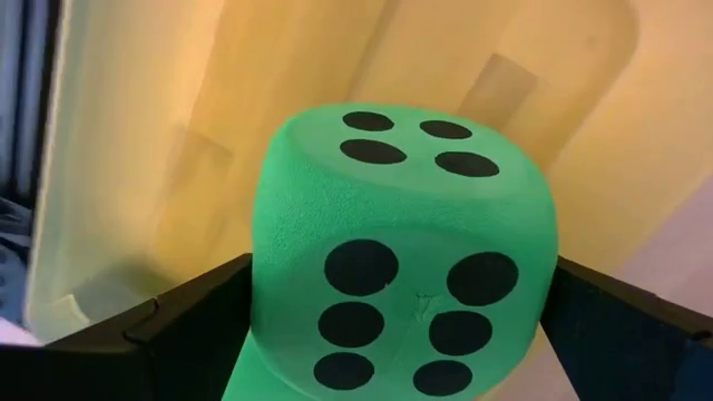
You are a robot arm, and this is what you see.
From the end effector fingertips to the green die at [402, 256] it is 1.3 inches.
